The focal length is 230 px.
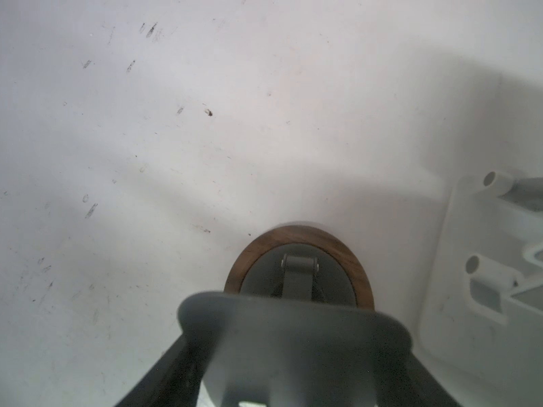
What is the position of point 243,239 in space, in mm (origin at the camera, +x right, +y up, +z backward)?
(-19, -23, -160)

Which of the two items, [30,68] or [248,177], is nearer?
[248,177]

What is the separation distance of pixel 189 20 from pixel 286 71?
10.3 cm

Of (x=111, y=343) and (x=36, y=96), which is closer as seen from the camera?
(x=111, y=343)

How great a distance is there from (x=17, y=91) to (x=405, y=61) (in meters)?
0.328

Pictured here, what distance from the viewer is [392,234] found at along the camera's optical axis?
15.0 centimetres

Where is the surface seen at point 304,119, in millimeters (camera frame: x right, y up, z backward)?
(26, 61, -175)

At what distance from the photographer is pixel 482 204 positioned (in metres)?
0.147

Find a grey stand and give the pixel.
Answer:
(292, 327)

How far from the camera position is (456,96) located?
0.165 m

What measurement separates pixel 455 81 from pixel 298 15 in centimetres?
14.0

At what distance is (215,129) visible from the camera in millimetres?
182

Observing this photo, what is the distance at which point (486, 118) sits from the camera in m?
0.159

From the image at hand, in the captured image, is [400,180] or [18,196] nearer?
[400,180]

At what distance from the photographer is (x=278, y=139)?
0.570ft

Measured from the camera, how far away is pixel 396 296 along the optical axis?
0.141 m

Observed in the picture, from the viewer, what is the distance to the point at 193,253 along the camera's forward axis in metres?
0.162

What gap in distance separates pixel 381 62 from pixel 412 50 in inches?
1.12
